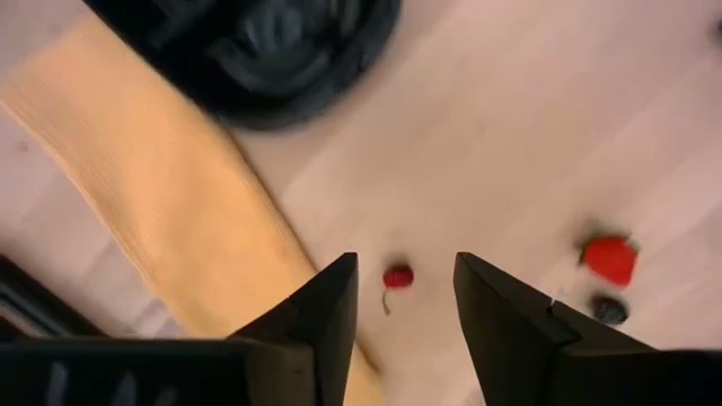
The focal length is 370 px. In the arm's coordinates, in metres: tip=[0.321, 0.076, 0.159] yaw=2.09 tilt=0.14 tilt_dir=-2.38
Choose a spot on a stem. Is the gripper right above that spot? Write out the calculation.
Stem: pixel (385, 303)
Spot straight below the gripper: (386, 185)
Error right in the image: about 0.000 m
Error up in the image: about -0.095 m
Image right, in the arm's axes = (cos(yaw), sin(yaw)) = (cos(2.09), sin(2.09)) = (-0.496, 0.868)
Image up, in the arm's axes = (-sin(yaw), cos(yaw)) = (-0.868, -0.496)
Move = error right * image right + error up * image up = 0.000 * (-0.496, 0.868) + (-0.095) * (-0.868, -0.496) = (0.082, 0.047) m
Target = tip + move = (0.321, 0.076) + (0.082, 0.047) = (0.403, 0.123) m
Distance to move = sqrt(0.082^2 + 0.047^2) = 0.095 m
Lined up (within 0.02 m)? 0.095 >= 0.02, so no
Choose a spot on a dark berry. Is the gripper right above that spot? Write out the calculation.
Dark berry: pixel (610, 309)
Spot straight below the gripper: (386, 185)
Error right in the image: about 0.170 m
Error up in the image: about -0.092 m
Image right, in the arm's axes = (cos(yaw), sin(yaw)) = (cos(2.09), sin(2.09)) = (-0.496, 0.868)
Image up, in the arm's axes = (-sin(yaw), cos(yaw)) = (-0.868, -0.496)
Move = error right * image right + error up * image up = 0.170 * (-0.496, 0.868) + (-0.092) * (-0.868, -0.496) = (-0.004, 0.193) m
Target = tip + move = (0.321, 0.076) + (-0.004, 0.193) = (0.317, 0.269) m
Distance to move = sqrt((-0.004)^2 + 0.193^2) = 0.193 m
Lined up (within 0.02 m)? 0.193 >= 0.02, so no
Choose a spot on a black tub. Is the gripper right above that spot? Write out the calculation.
Black tub: pixel (282, 45)
Spot straight below the gripper: (386, 185)
Error right in the image: about -0.071 m
Error up in the image: about 0.097 m
Image right, in the arm's axes = (cos(yaw), sin(yaw)) = (cos(2.09), sin(2.09)) = (-0.496, 0.868)
Image up, in the arm's axes = (-sin(yaw), cos(yaw)) = (-0.868, -0.496)
Move = error right * image right + error up * image up = -0.071 * (-0.496, 0.868) + 0.097 * (-0.868, -0.496) = (-0.049, -0.110) m
Target = tip + move = (0.321, 0.076) + (-0.049, -0.110) = (0.272, -0.034) m
Distance to move = sqrt((-0.049)^2 + (-0.110)^2) = 0.120 m
Lined up (within 0.02 m)? 0.120 >= 0.02, so no
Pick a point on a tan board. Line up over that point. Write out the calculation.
Tan board: pixel (169, 193)
Spot straight below the gripper: (386, 185)
Error right in the image: about -0.152 m
Error up in the image: about -0.002 m
Image right, in the arm's axes = (cos(yaw), sin(yaw)) = (cos(2.09), sin(2.09)) = (-0.496, 0.868)
Image up, in the arm's axes = (-sin(yaw), cos(yaw)) = (-0.868, -0.496)
Move = error right * image right + error up * image up = -0.152 * (-0.496, 0.868) + (-0.002) * (-0.868, -0.496) = (0.077, -0.131) m
Target = tip + move = (0.321, 0.076) + (0.077, -0.131) = (0.398, -0.055) m
Distance to move = sqrt(0.077^2 + (-0.131)^2) = 0.152 m
Already lined up (within 0.02 m)? 0.152 >= 0.02, so no
